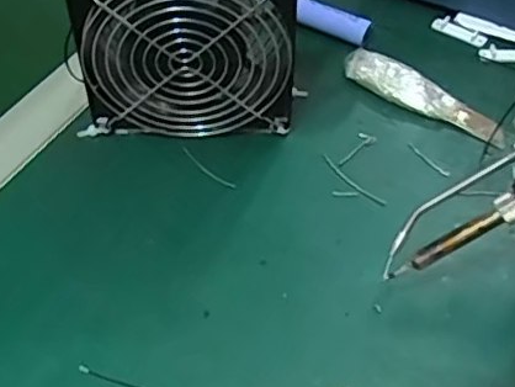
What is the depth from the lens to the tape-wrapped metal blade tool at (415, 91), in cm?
43.6
